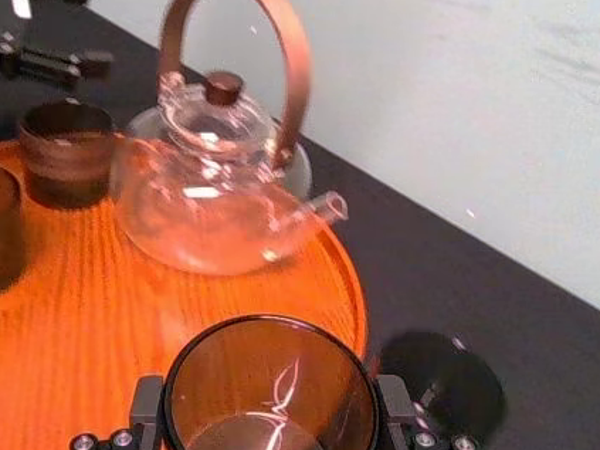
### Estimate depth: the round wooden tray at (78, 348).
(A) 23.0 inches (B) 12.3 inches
B

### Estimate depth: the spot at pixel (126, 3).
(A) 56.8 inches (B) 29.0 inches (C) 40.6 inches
B

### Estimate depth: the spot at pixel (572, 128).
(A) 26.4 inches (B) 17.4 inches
B

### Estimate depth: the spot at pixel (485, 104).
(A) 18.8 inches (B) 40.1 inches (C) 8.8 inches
A

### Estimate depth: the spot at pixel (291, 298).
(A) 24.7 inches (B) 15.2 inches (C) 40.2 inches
B

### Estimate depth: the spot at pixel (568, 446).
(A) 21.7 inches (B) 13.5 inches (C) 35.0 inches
B

